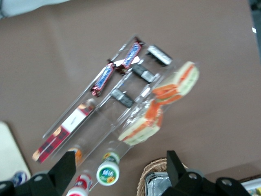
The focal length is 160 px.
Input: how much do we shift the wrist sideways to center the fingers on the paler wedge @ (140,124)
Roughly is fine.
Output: 3 cm to the right
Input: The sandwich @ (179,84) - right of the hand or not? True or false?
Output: true
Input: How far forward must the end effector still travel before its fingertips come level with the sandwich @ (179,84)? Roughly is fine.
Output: 22 cm
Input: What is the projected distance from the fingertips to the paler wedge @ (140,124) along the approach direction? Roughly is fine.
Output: 22 cm
